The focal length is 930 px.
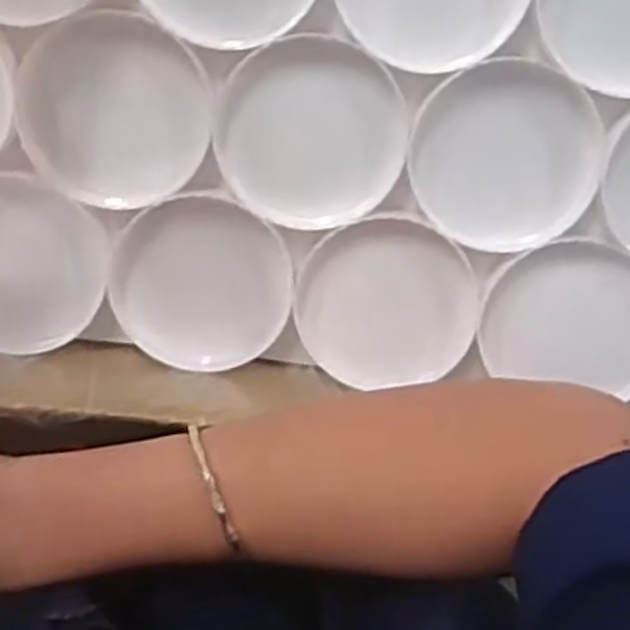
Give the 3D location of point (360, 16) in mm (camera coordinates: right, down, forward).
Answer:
(18, -118, 363)

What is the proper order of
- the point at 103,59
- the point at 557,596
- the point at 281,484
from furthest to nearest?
1. the point at 103,59
2. the point at 281,484
3. the point at 557,596

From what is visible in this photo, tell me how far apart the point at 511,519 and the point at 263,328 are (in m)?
0.142

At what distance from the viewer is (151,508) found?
347mm

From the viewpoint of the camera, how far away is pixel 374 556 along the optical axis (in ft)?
1.061

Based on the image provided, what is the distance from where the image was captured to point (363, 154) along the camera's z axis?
0.382 metres

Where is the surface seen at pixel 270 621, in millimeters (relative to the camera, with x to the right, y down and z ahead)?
(-17, 118, 361)

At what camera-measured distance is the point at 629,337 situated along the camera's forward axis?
393 millimetres

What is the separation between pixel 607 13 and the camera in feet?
1.184

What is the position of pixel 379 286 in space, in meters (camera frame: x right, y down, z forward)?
(0.028, -0.012, 0.399)

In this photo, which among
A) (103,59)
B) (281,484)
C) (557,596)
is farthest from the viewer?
(103,59)

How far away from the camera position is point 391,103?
37.5 cm

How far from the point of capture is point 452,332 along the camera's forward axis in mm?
402

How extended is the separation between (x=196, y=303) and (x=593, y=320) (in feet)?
0.561

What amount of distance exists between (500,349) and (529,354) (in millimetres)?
13

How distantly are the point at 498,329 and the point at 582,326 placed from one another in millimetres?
35

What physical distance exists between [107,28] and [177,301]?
11.7cm

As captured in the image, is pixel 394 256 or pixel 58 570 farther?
pixel 394 256

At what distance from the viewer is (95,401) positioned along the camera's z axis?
0.380 metres

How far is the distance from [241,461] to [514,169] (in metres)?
0.165

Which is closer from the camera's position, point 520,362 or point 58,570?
point 58,570

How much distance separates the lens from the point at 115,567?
1.156 feet
